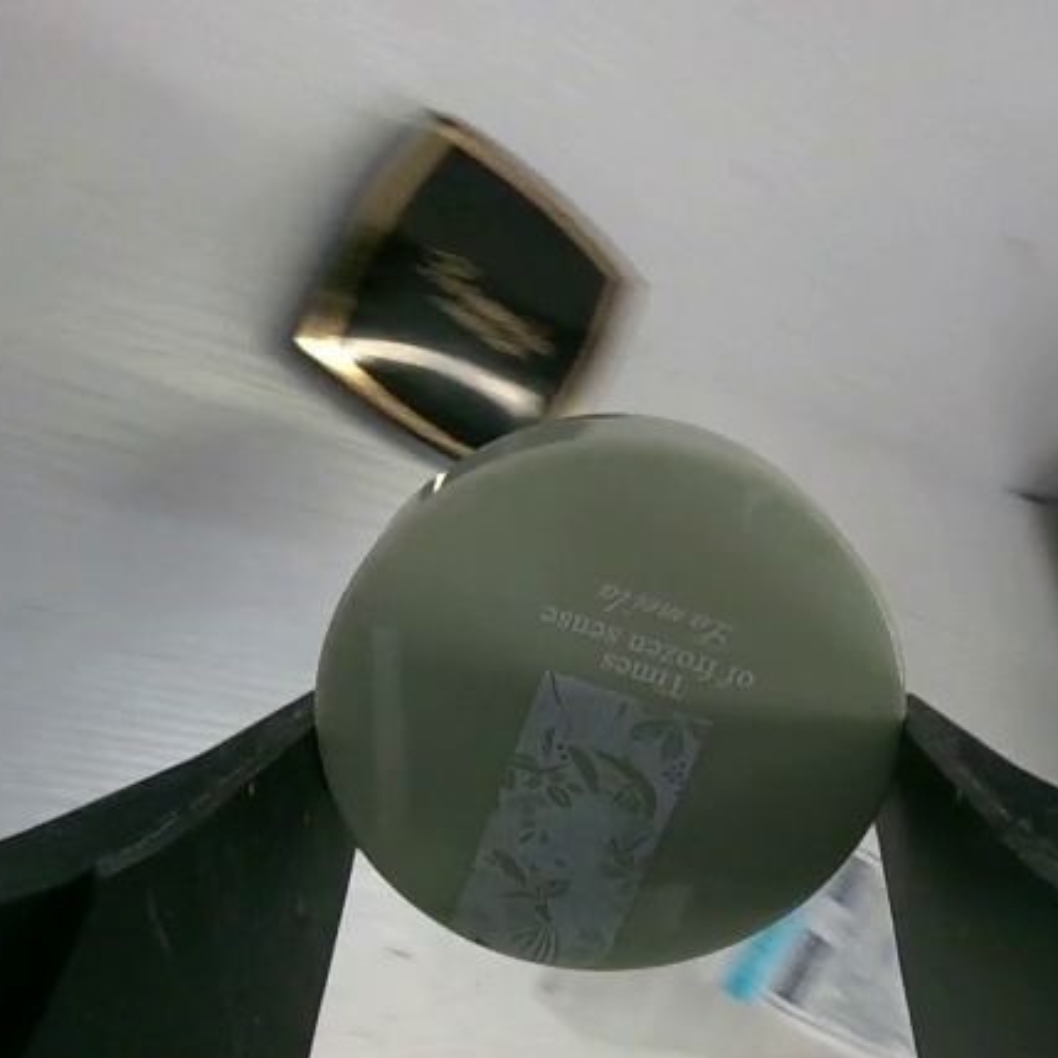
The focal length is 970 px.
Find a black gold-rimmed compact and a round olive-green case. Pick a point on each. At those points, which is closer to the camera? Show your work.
Black gold-rimmed compact: pixel (459, 282), depth ~ 22.9 cm
Round olive-green case: pixel (612, 691), depth ~ 12.0 cm
Depths: 12.0 < 22.9
Closer to the camera: round olive-green case
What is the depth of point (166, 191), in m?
0.207
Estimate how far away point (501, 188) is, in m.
0.232
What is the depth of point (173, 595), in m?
0.218
